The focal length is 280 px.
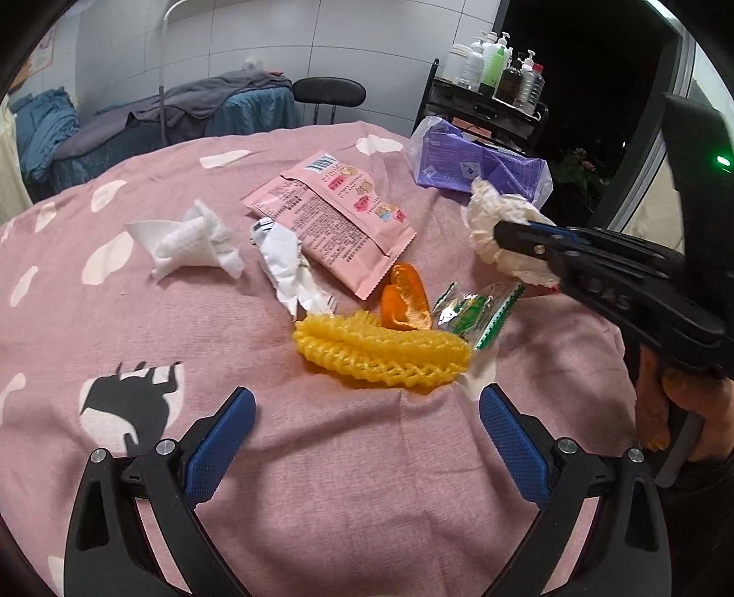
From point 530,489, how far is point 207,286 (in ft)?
0.673

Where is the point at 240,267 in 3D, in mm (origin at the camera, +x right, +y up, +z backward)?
(-86, 28, -175)

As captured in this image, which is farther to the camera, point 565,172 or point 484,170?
point 565,172

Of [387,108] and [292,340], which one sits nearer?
[292,340]

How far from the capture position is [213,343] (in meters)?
0.148

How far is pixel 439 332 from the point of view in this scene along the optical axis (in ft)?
0.493

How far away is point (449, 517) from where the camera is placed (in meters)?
0.095

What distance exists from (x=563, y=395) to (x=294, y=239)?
20.6 cm

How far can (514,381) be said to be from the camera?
0.526 feet

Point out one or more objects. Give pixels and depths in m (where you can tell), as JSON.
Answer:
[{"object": "pink cloth-covered table", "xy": [321, 459], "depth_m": 0.113}, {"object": "purple tissue pack", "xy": [477, 168], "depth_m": 0.238}, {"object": "yellow foam fruit net", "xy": [381, 352]}, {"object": "white crumpled wrapper", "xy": [285, 262], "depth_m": 0.174}, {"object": "white tissue", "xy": [193, 241], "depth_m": 0.157}, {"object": "pink snack packet", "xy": [330, 221], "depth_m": 0.228}]

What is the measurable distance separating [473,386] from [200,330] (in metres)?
0.173

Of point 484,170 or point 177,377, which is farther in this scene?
point 484,170

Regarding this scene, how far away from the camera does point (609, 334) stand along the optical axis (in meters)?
0.192

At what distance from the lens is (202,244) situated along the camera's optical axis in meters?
0.159

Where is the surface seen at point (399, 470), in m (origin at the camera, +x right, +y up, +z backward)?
(0.014, -0.074, -0.113)

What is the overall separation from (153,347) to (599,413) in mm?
289

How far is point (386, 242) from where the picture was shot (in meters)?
0.241

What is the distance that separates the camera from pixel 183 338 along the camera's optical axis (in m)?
0.144
